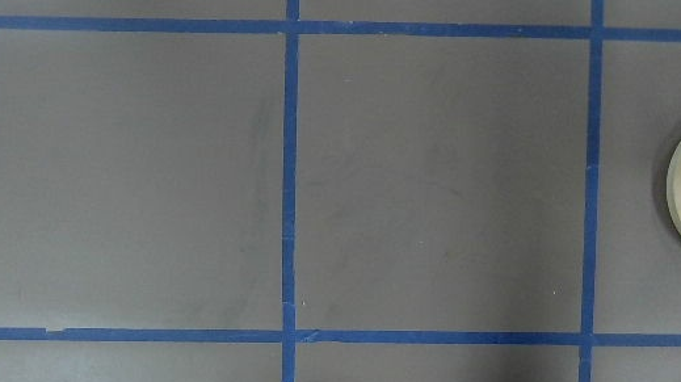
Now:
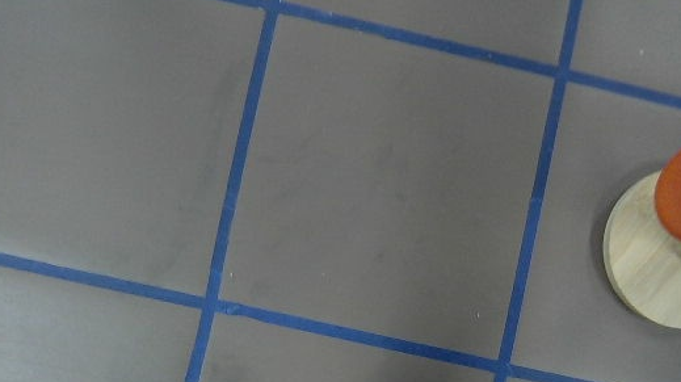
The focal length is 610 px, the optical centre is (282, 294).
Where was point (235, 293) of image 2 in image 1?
[311, 320]
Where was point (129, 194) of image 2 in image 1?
[188, 245]
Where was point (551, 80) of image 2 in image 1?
[586, 42]
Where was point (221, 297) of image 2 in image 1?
[298, 327]
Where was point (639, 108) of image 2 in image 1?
[680, 51]
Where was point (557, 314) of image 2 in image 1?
[631, 276]
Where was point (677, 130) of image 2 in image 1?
out of view
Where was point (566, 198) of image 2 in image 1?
[621, 159]
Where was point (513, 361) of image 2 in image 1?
[596, 330]
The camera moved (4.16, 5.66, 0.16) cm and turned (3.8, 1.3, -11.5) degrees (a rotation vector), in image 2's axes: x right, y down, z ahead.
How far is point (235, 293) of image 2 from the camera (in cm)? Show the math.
Match in image 1: (311, 320)
Lens distortion: small
Corrected for the turn = (311, 320) rotated by (-3.8, -1.3, 11.5) degrees = (287, 364)
Parallax in y = 364 - 293 = 71 px
Pixels from centre = 364 - 294 = 70 px
Depth = (focal length * move down - pixels from centre * move ahead) / parallax = (610 * 5.66 - 70 * 0.16) / 71 = (3452.6 - 11.2) / 71 = 3441.4 / 71 = 48.5 cm
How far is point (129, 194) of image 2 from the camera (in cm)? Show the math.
Match in image 1: (188, 245)
Lens distortion: small
Corrected for the turn = (188, 245) rotated by (-3.8, -1.3, 11.5) degrees = (182, 266)
Parallax in y = 266 - 194 = 72 px
Pixels from centre = 266 - 294 = -28 px
Depth = (focal length * move down - pixels from centre * move ahead) / parallax = (610 * 5.66 - (-28) * 0.16) / 72 = (3452.6 - (-4.48)) / 72 = 3457.08 / 72 = 48.0 cm
